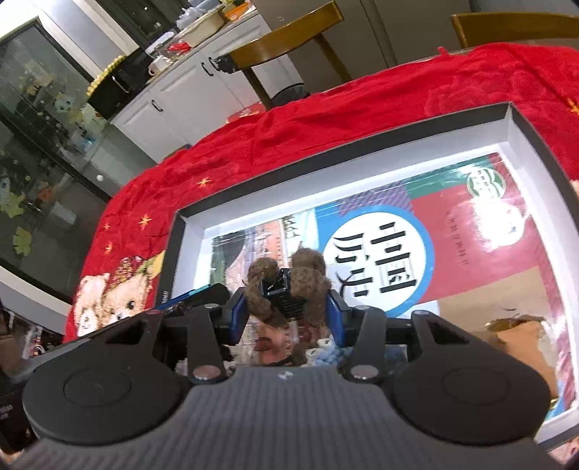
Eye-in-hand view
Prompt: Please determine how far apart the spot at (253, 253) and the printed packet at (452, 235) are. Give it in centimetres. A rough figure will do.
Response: 16 centimetres

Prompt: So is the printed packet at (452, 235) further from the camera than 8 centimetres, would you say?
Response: yes

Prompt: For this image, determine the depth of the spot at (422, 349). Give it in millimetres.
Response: 61 millimetres

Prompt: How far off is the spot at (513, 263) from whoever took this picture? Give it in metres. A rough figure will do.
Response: 0.12 metres

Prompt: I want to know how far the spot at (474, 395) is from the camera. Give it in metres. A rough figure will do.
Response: 0.04 metres

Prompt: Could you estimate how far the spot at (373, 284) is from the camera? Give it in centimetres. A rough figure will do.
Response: 17 centimetres

